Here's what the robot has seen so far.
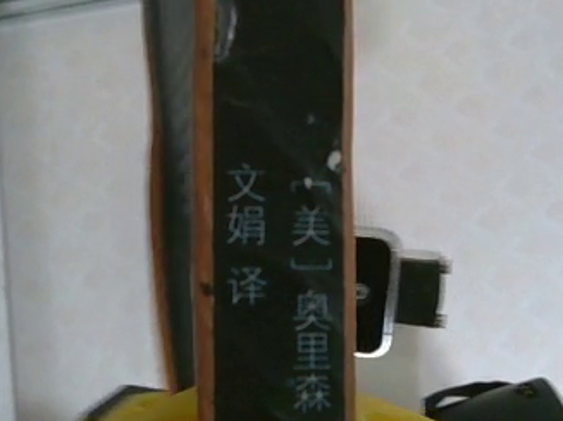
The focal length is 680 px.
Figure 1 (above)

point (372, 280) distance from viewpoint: 23.4 centimetres.
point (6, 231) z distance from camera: 75.4 centimetres.
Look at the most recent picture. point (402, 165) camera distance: 73.0 centimetres.
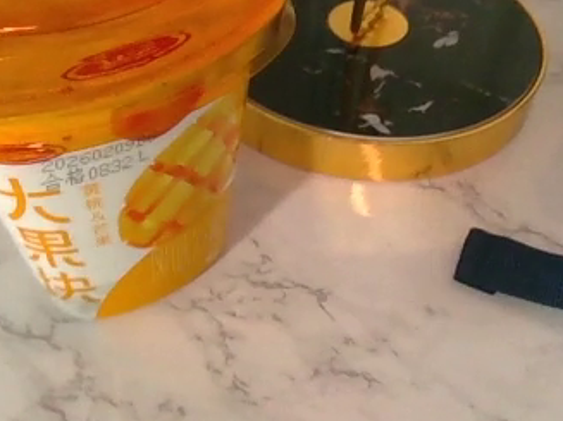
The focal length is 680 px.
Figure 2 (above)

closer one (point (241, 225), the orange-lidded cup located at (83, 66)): The orange-lidded cup located at (83, 66).
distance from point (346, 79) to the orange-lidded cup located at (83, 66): 14.5 centimetres.
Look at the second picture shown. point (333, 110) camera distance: 25.8 centimetres.
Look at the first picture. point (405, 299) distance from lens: 23.8 centimetres.
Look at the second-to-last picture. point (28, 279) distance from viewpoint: 74.1 centimetres.
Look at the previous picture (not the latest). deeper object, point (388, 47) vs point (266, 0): Point (388, 47).
